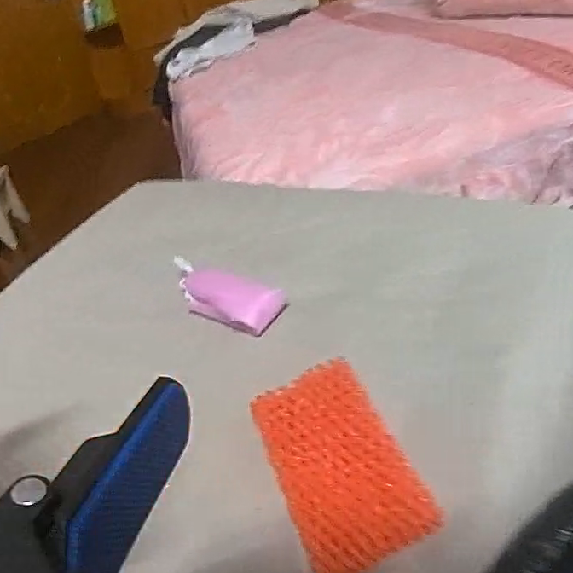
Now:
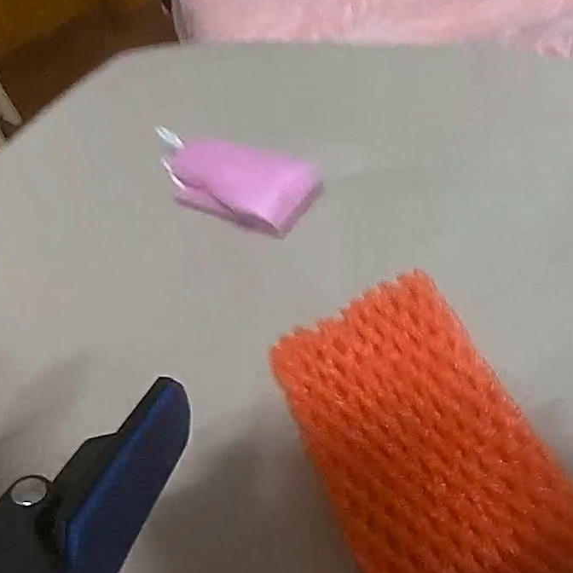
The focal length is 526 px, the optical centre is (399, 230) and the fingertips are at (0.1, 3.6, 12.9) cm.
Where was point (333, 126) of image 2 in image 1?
[299, 259]
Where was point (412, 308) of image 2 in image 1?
[335, 380]
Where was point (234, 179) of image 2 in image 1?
[228, 296]
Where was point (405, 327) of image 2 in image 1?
[330, 391]
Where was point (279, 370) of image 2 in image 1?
[255, 416]
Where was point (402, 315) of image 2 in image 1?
[330, 385]
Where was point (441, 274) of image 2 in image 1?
[360, 361]
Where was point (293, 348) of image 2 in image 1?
[264, 402]
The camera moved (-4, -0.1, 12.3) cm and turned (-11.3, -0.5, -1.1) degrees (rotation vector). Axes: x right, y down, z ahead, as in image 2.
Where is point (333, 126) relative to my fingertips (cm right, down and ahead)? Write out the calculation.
In image 1: (299, 259)
Lens distortion: small
Corrected for the turn = (299, 259) rotated by (11.3, 0.5, 1.1) degrees = (303, 153)
Shift in x = 303 - 333 = -30 px
Pixels from centre = 303 - 399 = -96 px
Depth = (focal length × move right - pixels from centre × move ahead) / shift = (526 × (-4) - (-96) × 12.3) / (-30) = (-2104 - (-1180.8)) / (-30) = -923.2 / (-30) = 30.8 cm
Right of the camera = (x - centre x) × depth / focal length = (333 - 399) × 30.8 / 526 = -3.9 cm
Down from the camera = (y - centre y) × depth / focal length = (126 - 230) × 30.8 / 526 = -6.1 cm
Offset = (right, down, depth) - fingertips = (-3.9, -6.1, 30.8) - (0.1, 3.6, 12.9) = (-4.0, -9.7, 17.9) cm
Is that point where the fingertips would close? no
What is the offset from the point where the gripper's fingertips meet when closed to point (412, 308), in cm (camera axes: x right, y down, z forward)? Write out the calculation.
In image 1: (335, 380)
Lens distortion: small
Corrected for the turn = (335, 380) rotated by (11.3, 0.5, 1.1) degrees = (340, 271)
Shift in x = 340 - 412 = -72 px
Pixels from centre = 340 - 399 = -59 px
Depth = (focal length × move right - pixels from centre × move ahead) / shift = (526 × (-4) - (-59) × 12.3) / (-72) = (-2104 - (-725.7)) / (-72) = -1378.3 / (-72) = 19.1 cm
Right of the camera = (x - centre x) × depth / focal length = (412 - 399) × 19.1 / 526 = 0.5 cm
Down from the camera = (y - centre y) × depth / focal length = (308 - 230) × 19.1 / 526 = 2.8 cm
Offset = (right, down, depth) - fingertips = (0.5, 2.8, 19.1) - (0.1, 3.6, 12.9) = (0.4, -0.8, 6.2) cm
Is that point where the fingertips would close? no
